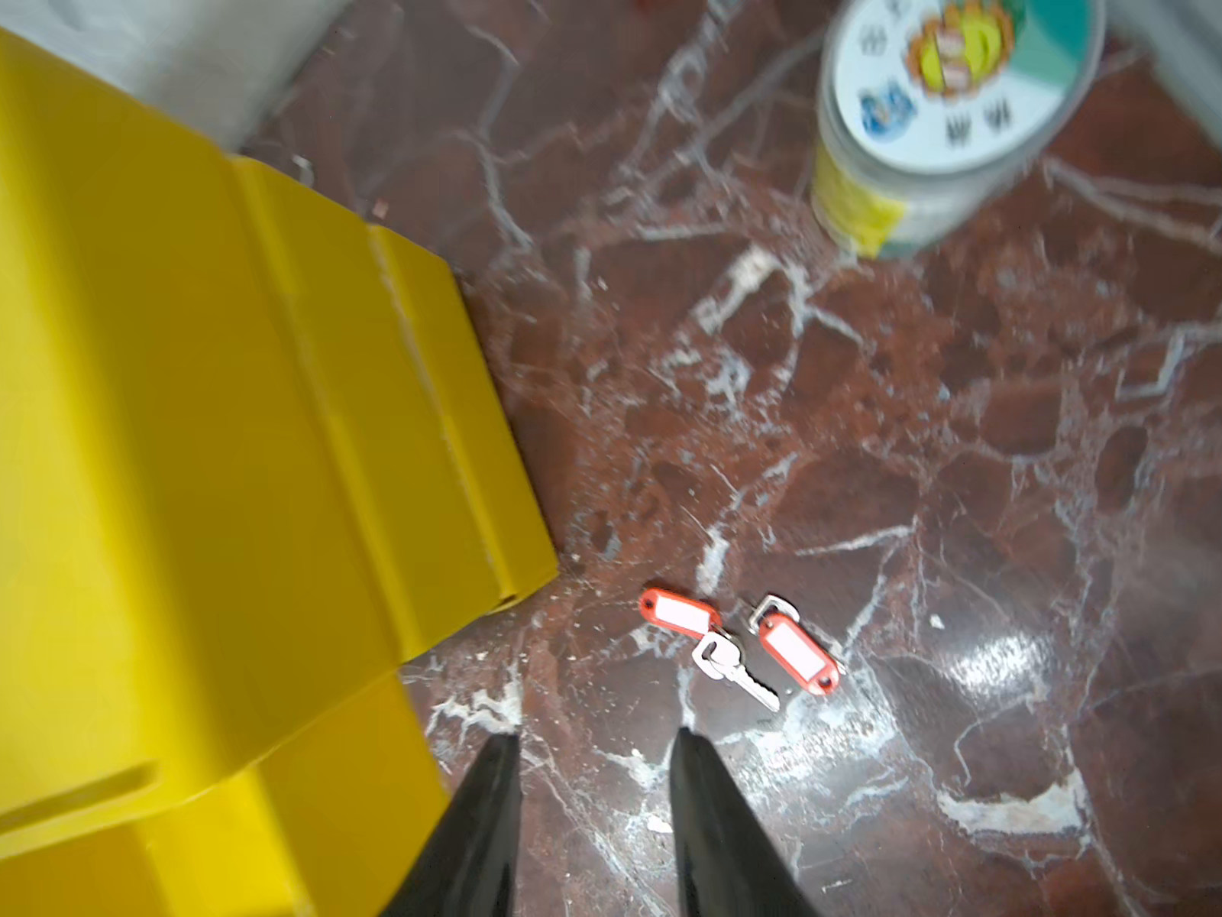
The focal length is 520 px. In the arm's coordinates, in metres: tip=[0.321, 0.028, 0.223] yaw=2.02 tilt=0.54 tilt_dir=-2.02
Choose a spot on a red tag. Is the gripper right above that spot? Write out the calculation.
Red tag: at (668, 609)
Where the gripper would land: (728, 537)
Error right in the image ≈ -0.033 m
Error up in the image ≈ -0.042 m
Image right, in the arm's axes = (cos(yaw), sin(yaw)) = (cos(2.02), sin(2.02)) = (-0.434, 0.901)
Image up, in the arm's axes = (-sin(yaw), cos(yaw)) = (-0.901, -0.434)
Move = error right × image right + error up × image up = -0.033 × (-0.434, 0.901) + (-0.042) × (-0.901, -0.434) = (0.052, -0.012) m
New position = tip + move = (0.321, 0.028) + (0.052, -0.012) = (0.373, 0.016) m
Length of the move = √(0.052² + (-0.012)²) = 0.053 m
Lined up (within 0.02 m)? 0.053 ≥ 0.02, so no
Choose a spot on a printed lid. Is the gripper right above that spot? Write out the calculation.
Printed lid: at (954, 74)
Where the gripper would land: (728, 537)
Error right in the image ≈ 0.084 m
Error up in the image ≈ 0.173 m
Image right, in the arm's axes = (cos(yaw), sin(yaw)) = (cos(2.02), sin(2.02)) = (-0.434, 0.901)
Image up, in the arm's axes = (-sin(yaw), cos(yaw)) = (-0.901, -0.434)
Move = error right × image right + error up × image up = 0.084 × (-0.434, 0.901) + 0.173 × (-0.901, -0.434) = (-0.192, 0.001) m
New position = tip + move = (0.321, 0.028) + (-0.192, 0.001) = (0.129, 0.029) m
Length of the move = √((-0.192)² + 0.001²) = 0.192 m
Lined up (within 0.02 m)? 0.192 ≥ 0.02, so no
